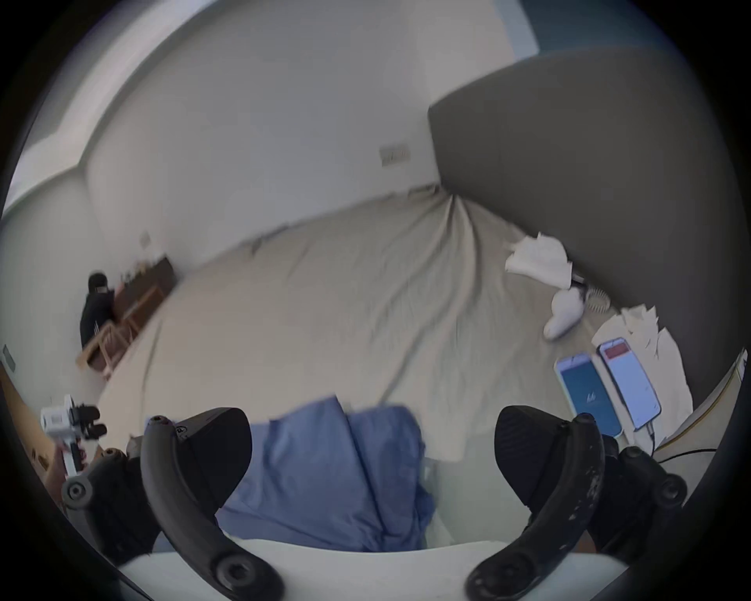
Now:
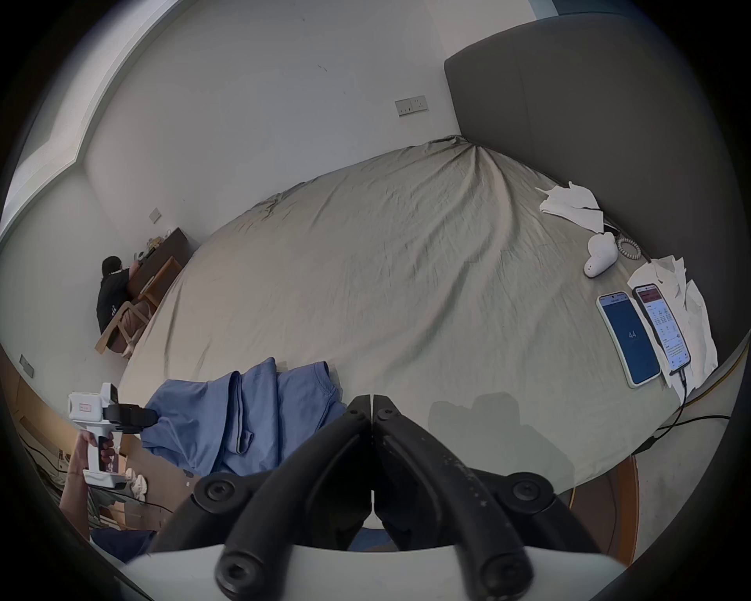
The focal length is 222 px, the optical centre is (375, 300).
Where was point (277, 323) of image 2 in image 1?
[247, 374]
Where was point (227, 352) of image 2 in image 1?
[203, 392]
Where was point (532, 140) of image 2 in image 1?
[505, 192]
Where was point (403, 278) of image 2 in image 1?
[362, 341]
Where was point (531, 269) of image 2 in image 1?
[486, 335]
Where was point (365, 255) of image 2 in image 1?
[331, 314]
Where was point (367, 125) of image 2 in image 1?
[351, 171]
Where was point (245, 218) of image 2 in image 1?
[229, 254]
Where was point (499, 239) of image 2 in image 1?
[458, 302]
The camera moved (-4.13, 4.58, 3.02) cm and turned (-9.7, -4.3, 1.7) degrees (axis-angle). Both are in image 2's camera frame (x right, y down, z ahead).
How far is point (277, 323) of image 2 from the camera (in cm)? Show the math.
Same point in image 1: (247, 374)
Lens distortion: too large to triangulate
Depth by eye ≈ 42.1 cm
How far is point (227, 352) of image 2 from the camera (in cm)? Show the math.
Same point in image 1: (203, 392)
Lens distortion: too large to triangulate
Depth by eye ≈ 41.8 cm
